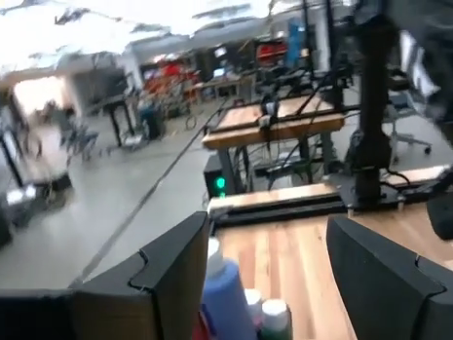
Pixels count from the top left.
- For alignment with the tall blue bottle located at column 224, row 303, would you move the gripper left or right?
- left
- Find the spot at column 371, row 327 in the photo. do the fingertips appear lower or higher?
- higher
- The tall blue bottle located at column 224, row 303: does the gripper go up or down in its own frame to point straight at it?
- down
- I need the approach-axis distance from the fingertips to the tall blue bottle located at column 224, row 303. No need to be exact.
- 0.14 metres
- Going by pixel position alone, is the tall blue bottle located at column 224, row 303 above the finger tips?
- no
